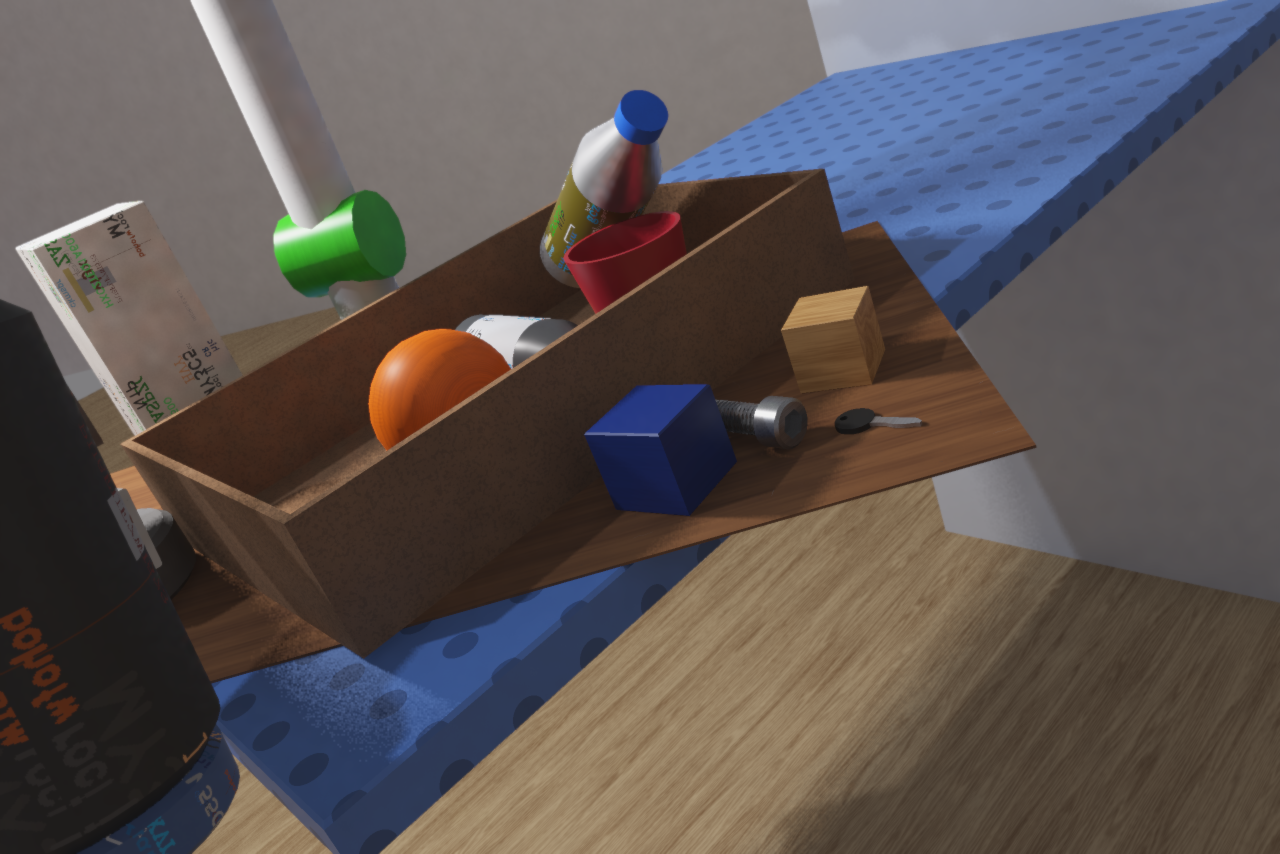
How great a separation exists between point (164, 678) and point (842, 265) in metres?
0.507

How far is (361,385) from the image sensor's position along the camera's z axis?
71.7cm

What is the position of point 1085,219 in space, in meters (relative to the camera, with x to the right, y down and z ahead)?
(0.500, -0.233, 1.153)

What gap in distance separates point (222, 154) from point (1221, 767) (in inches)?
161.74

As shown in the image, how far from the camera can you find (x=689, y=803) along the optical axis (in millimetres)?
1285

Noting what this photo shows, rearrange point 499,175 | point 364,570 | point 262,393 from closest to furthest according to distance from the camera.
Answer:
point 364,570
point 262,393
point 499,175

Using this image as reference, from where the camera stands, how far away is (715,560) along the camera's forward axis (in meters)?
1.734

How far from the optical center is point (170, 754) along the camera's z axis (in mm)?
217

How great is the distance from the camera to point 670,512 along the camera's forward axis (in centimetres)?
47.6

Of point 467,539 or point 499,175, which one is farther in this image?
point 499,175

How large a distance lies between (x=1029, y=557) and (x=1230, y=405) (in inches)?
15.57

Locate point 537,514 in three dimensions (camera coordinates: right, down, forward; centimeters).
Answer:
(-5.1, 4.4, 51.4)

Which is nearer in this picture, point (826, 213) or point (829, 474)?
point (829, 474)

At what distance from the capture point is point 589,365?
52.4 cm

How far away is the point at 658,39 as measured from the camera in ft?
11.181

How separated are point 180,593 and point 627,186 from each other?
358 mm

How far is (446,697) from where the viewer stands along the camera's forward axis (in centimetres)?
41.6
